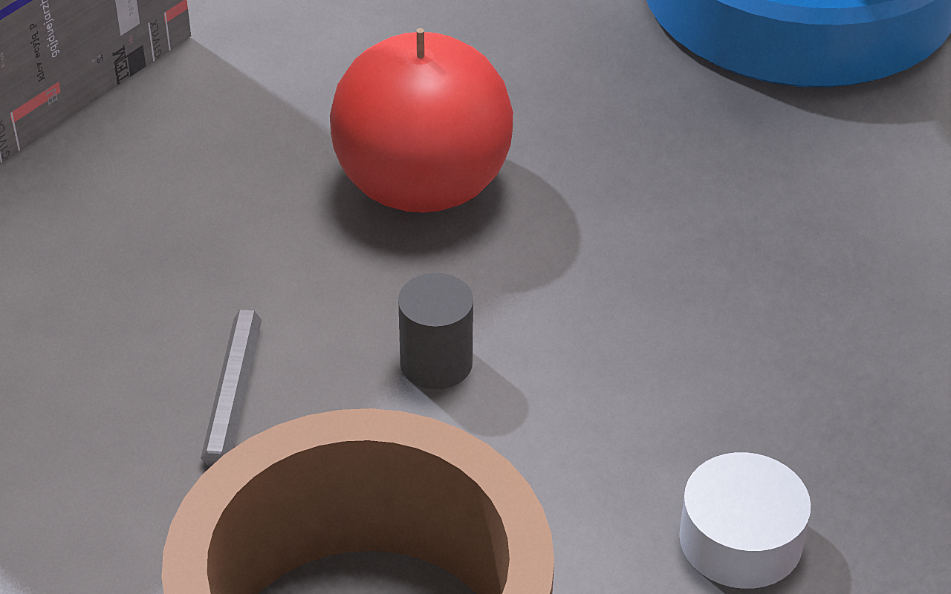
[request] Quick one: the spot at pixel (864, 1) or the cap at (744, 520), which is farther out from the camera?
[reply] spot at pixel (864, 1)
[request] Depth of the spot at pixel (115, 367) from the viewer, in inches? Just the number.
[reply] 23.8
[request] Of the two, the spot at pixel (1, 30) and the spot at pixel (331, 500), which one is farther back?
[reply] spot at pixel (1, 30)
[request] From where the camera stands, is the spot at pixel (371, 106) or the spot at pixel (550, 13) closer?
[reply] spot at pixel (371, 106)
[request] Please report the distance between the lens and the spot at pixel (310, 50). I need it in inches. Just the number.
[reply] 28.2
[request] Not the pixel distance, the real one: how far is the spot at pixel (310, 50) from the cap at (744, 520), in inches? Just the number.
[reply] 10.5
